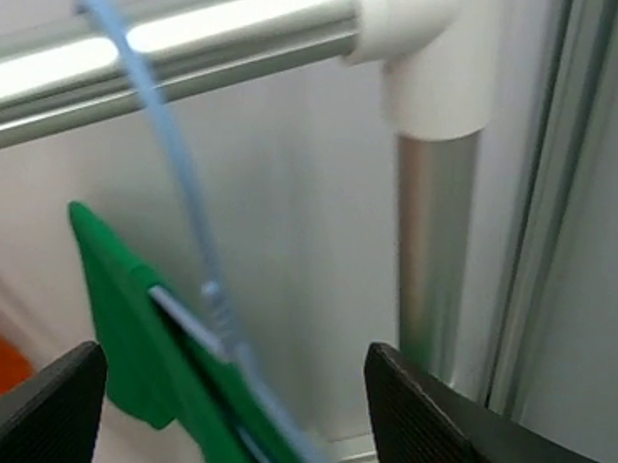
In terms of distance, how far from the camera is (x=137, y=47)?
116 mm

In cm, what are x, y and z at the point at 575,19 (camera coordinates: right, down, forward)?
(13.4, -10.7, 35.1)

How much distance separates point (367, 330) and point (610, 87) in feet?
0.822

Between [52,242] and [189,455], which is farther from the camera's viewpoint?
[189,455]

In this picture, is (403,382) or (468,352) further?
(468,352)

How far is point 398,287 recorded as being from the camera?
20.7cm

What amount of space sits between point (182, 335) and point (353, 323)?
281 mm

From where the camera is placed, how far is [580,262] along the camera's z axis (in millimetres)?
447

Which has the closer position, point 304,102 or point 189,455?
point 304,102

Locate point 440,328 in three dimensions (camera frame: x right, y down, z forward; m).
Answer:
(0.042, 0.031, 0.213)

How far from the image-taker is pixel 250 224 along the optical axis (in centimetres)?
42.5

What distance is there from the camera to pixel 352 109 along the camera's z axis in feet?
1.255

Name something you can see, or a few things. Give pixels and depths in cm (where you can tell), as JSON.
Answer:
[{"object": "metal rail", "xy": [35, 70], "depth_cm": 11.4}, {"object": "thin blue hanger", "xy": [177, 155]}]

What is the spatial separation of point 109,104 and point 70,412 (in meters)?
0.058

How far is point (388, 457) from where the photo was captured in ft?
0.429

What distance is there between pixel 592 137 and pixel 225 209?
8.59 inches

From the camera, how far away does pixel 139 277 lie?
0.248 m

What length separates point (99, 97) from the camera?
0.392 ft
